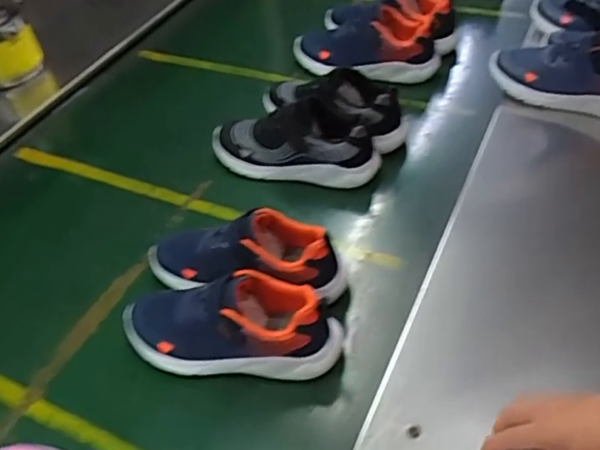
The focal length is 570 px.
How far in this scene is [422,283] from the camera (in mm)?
696

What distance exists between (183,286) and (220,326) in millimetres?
139

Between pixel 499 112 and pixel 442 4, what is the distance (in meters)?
0.30

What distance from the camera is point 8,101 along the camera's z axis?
1.19 m

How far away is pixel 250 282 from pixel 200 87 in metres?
0.64

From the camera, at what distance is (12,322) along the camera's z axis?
0.70 meters

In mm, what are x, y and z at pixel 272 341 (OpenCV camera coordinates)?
(-30, 127, 616)

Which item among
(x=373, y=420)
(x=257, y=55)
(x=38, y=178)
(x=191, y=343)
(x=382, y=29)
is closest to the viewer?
(x=373, y=420)

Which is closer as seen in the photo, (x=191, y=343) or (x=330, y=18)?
(x=191, y=343)

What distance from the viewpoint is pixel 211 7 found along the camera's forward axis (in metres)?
1.43

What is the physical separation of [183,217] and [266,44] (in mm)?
795

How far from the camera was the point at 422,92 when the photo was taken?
3.443ft

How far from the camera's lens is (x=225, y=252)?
0.69 meters

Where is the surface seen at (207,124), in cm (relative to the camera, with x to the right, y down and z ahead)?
(-19.6, -21.2, 120.0)

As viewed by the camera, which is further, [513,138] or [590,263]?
[513,138]

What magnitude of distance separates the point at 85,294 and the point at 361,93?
0.52 m

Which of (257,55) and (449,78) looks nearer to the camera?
(449,78)

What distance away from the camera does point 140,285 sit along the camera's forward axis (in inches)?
29.45

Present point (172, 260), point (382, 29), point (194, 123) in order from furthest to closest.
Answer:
point (194, 123), point (382, 29), point (172, 260)

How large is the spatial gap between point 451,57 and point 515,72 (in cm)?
17.0

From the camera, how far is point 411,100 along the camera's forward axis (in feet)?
3.40

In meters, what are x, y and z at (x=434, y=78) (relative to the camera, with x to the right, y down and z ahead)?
(0.250, -0.273, 1.055)

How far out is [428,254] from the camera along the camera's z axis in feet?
2.53
